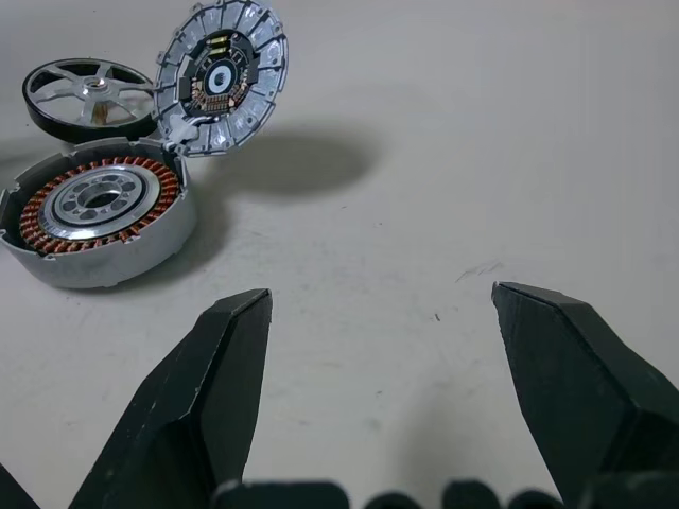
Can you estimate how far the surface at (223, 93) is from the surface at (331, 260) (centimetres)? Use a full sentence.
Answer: A straight line from the surface at (331, 260) to the surface at (223, 93) would be 10.7 centimetres long.
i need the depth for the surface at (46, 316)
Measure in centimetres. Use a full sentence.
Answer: Along the camera's viewing axis, the surface at (46, 316) is 19.2 centimetres out.
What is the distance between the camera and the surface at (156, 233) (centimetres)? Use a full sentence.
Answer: Along the camera's viewing axis, the surface at (156, 233) is 19.8 centimetres out.
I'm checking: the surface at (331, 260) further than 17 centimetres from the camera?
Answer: yes
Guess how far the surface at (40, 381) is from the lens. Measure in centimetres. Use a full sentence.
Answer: From the lens, the surface at (40, 381) is about 16.9 centimetres away.
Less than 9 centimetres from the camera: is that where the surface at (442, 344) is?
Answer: no
